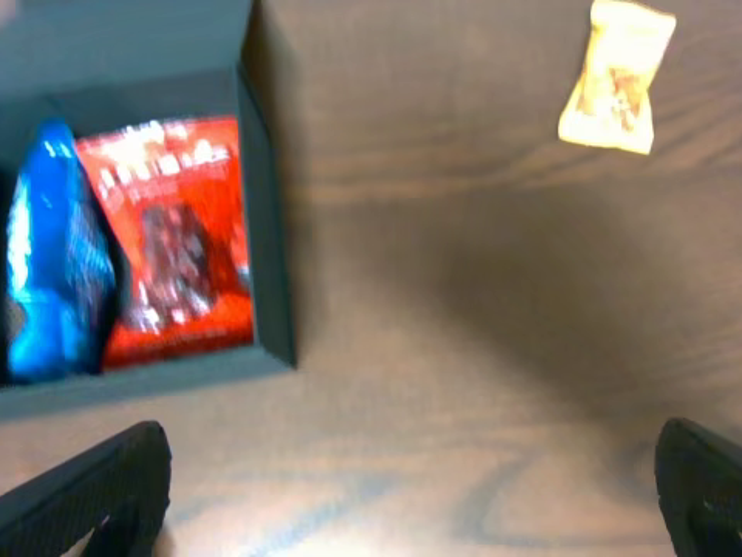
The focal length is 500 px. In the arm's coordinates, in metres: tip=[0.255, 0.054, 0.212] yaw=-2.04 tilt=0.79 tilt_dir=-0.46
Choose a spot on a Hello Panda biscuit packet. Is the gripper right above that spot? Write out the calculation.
Hello Panda biscuit packet: at (605, 121)
Going straight down, the gripper lands at: (410, 463)
Error right in the picture ≈ 0.144 m
Error up in the picture ≈ 0.236 m
Picture right, in the arm's axes = (cos(yaw), sin(yaw)) = (cos(-2.04), sin(-2.04)) = (-0.452, -0.892)
Picture up, in the arm's axes = (-sin(yaw), cos(yaw)) = (0.892, -0.452)
Move = error right × picture right + error up × picture up = 0.144 × (-0.452, -0.892) + 0.236 × (0.892, -0.452) = (0.145, -0.235) m
Target = tip + move = (0.255, 0.054) + (0.145, -0.235) = (0.400, -0.181) m
Distance to move = √(0.145² + (-0.235)²) = 0.276 m
Lined up (within 0.02 m)? 0.276 ≥ 0.02, so no
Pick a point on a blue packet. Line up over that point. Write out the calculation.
Blue packet: at (59, 263)
Going straight down, the gripper lands at: (410, 463)
Error right in the picture ≈ -0.211 m
Error up in the picture ≈ 0.111 m
Picture right, in the arm's axes = (cos(yaw), sin(yaw)) = (cos(-2.04), sin(-2.04)) = (-0.452, -0.892)
Picture up, in the arm's axes = (-sin(yaw), cos(yaw)) = (0.892, -0.452)
Move = error right × picture right + error up × picture up = -0.211 × (-0.452, -0.892) + 0.111 × (0.892, -0.452) = (0.194, 0.138) m
Target = tip + move = (0.255, 0.054) + (0.194, 0.138) = (0.449, 0.192) m
Distance to move = √(0.194² + 0.138²) = 0.238 m
Lined up to begin with (within 0.02 m)? 0.238 ≥ 0.02, so no
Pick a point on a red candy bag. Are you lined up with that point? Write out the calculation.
Red candy bag: at (161, 164)
Going straight down, the gripper lands at: (410, 463)
Error right in the picture ≈ -0.161 m
Error up in the picture ≈ 0.180 m
Picture right, in the arm's axes = (cos(yaw), sin(yaw)) = (cos(-2.04), sin(-2.04)) = (-0.452, -0.892)
Picture up, in the arm's axes = (-sin(yaw), cos(yaw)) = (0.892, -0.452)
Move = error right × picture right + error up × picture up = -0.161 × (-0.452, -0.892) + 0.180 × (0.892, -0.452) = (0.233, 0.062) m
Target = tip + move = (0.255, 0.054) + (0.233, 0.062) = (0.488, 0.116) m
Distance to move = √(0.233² + 0.062²) = 0.241 m
Lined up (within 0.02 m)? 0.241 ≥ 0.02, so no
